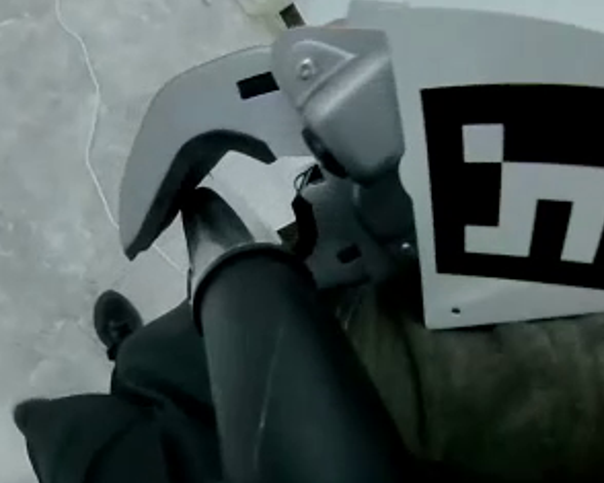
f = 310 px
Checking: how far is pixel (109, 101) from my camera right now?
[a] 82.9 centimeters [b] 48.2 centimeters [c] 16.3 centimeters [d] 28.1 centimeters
a
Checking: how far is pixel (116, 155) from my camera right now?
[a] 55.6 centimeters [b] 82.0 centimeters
b
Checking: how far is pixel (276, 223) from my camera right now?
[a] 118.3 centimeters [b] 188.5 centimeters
a
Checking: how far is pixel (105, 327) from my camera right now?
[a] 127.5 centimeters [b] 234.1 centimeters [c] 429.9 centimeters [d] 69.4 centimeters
d
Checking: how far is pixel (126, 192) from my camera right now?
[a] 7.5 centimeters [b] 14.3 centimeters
b
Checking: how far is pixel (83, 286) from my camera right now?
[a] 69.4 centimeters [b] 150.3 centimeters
a
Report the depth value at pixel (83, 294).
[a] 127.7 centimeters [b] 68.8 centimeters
b
